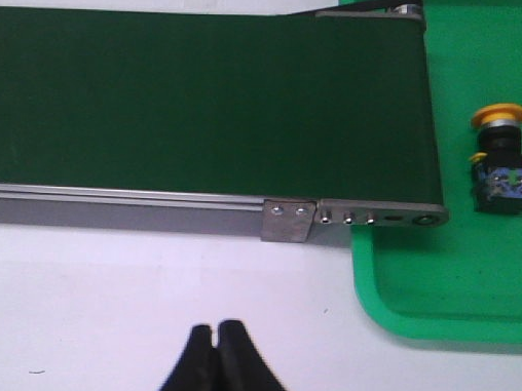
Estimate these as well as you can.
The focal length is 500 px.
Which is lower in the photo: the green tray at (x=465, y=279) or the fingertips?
the fingertips
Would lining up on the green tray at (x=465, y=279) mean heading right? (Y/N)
Y
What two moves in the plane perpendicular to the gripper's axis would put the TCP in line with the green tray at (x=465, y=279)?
right by 17.2 cm; down by 9.1 cm
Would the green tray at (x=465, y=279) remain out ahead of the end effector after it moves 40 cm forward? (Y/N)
N
